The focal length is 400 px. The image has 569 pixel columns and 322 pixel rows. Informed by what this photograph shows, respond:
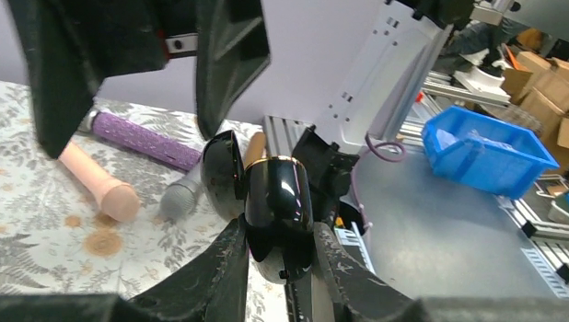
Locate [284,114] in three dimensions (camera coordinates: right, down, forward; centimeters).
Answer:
(0.1, -10.4, 90.2)

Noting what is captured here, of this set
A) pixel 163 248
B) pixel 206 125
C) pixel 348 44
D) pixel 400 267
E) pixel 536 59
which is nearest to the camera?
pixel 206 125

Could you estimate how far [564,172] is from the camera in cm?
314.5

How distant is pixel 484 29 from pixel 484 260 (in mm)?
957

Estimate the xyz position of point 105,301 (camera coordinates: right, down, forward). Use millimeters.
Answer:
(-16, 12, 34)

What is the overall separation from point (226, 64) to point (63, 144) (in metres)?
0.09

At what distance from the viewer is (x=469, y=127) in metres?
0.93

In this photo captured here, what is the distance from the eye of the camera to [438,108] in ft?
4.11

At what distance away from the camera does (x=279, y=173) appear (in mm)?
129

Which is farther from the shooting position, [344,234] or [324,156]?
[344,234]

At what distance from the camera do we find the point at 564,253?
76.3 centimetres

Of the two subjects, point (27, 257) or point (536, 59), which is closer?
point (27, 257)

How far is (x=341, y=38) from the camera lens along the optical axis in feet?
2.67

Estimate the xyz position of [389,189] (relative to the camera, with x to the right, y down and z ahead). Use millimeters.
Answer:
(207, 56, 781)

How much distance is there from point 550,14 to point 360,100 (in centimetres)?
76.6

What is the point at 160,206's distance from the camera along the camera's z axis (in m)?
0.56

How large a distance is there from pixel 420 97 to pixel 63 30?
1.19m

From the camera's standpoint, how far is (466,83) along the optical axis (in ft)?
4.62

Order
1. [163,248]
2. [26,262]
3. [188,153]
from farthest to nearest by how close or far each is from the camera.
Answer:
[188,153] > [163,248] > [26,262]

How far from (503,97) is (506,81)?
2.44m

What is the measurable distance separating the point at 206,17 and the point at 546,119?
335.9 centimetres

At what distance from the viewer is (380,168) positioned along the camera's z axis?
836 millimetres

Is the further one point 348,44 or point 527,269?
point 348,44
